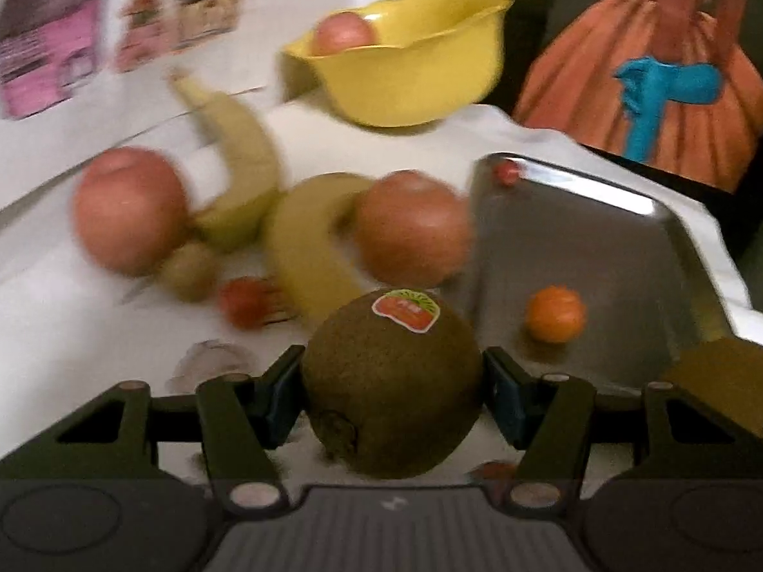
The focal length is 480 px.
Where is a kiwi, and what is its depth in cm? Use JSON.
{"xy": [392, 394], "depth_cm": 11.4}
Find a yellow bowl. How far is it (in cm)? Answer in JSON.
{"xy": [435, 60], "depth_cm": 36.6}
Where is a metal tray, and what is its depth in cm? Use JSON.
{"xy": [586, 234], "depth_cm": 37.0}
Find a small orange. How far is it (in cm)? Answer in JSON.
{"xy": [557, 315], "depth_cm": 24.3}
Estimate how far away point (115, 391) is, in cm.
8.7
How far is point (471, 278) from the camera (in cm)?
27.5
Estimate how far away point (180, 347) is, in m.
0.198
